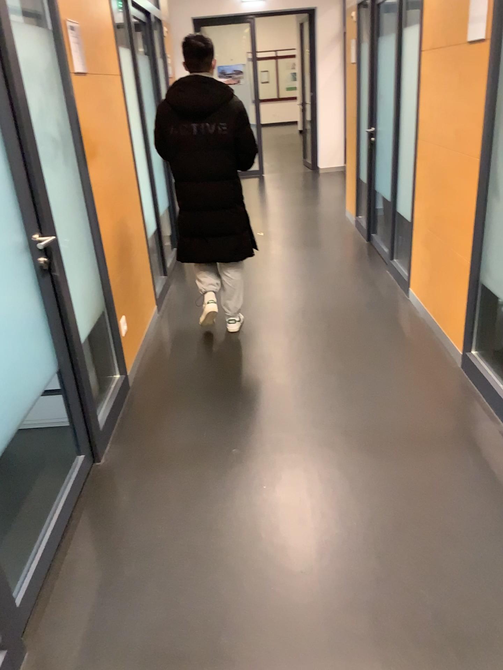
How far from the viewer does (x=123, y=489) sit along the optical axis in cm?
228

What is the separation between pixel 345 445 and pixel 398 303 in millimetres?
1724

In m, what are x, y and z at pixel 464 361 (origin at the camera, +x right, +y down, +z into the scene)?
(1.09, 0.17, 2.83)

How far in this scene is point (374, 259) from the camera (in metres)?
4.86

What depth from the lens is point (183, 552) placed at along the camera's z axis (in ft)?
6.37

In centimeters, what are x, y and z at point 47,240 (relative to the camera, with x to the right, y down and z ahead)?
(-71, -31, 195)

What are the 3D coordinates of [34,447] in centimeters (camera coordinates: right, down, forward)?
(-100, 56, 258)

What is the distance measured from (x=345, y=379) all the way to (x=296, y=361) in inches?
13.9

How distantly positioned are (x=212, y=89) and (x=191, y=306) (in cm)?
160

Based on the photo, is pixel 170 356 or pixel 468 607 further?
pixel 170 356

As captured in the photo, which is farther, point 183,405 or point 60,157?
point 183,405

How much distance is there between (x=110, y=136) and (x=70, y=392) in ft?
4.60

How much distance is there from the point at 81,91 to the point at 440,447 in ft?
7.43

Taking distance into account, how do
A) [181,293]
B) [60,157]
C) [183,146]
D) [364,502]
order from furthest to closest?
1. [181,293]
2. [183,146]
3. [60,157]
4. [364,502]

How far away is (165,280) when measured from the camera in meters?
4.70

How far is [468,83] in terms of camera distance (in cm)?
260

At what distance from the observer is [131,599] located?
177 centimetres

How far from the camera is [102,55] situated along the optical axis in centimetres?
270

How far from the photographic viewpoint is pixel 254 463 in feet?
7.81

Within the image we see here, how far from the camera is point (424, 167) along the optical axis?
3469 millimetres

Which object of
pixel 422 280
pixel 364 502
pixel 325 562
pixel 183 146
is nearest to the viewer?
pixel 325 562

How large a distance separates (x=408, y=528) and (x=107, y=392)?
1606 mm
